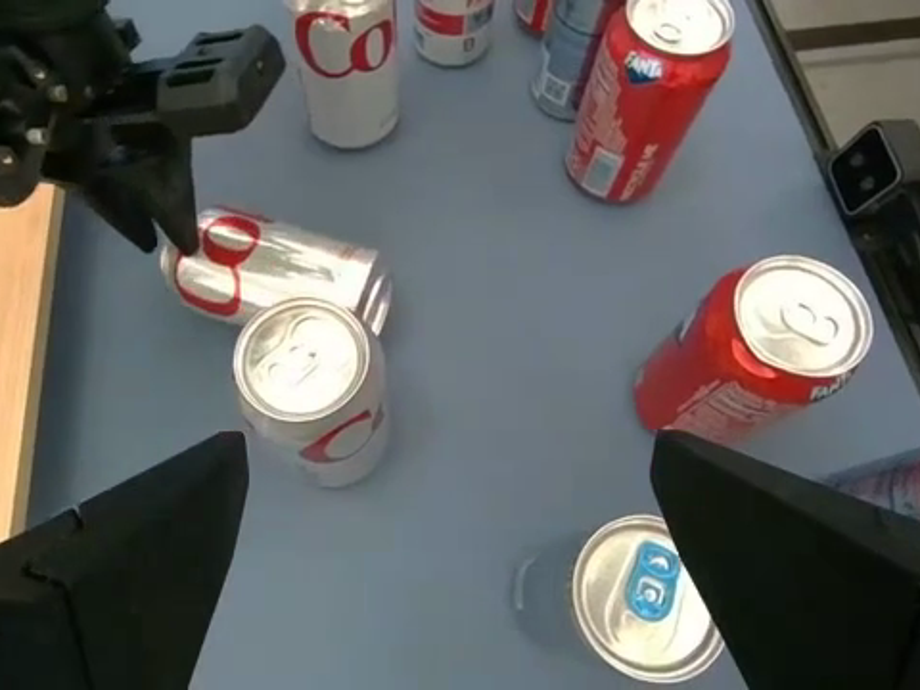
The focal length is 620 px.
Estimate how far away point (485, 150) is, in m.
0.439
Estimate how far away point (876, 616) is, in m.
0.063
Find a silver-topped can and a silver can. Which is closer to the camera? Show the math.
Silver-topped can: at (606, 597), depth ≈ 19.1 cm
Silver can: at (265, 261), depth ≈ 33.7 cm
Comparison: 19.1 < 33.7
Closer to the camera: silver-topped can
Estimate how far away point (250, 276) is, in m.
0.339
